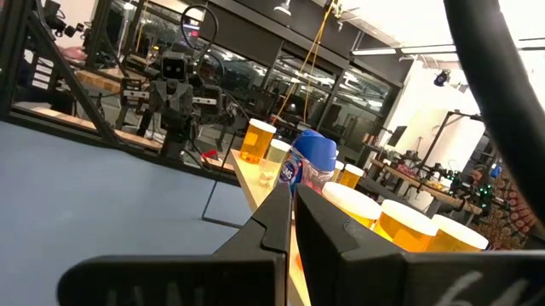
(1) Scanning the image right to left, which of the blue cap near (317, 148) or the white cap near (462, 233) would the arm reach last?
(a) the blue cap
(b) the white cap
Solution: (a) the blue cap
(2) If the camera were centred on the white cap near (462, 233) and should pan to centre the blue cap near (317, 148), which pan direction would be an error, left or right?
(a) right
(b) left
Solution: (a) right
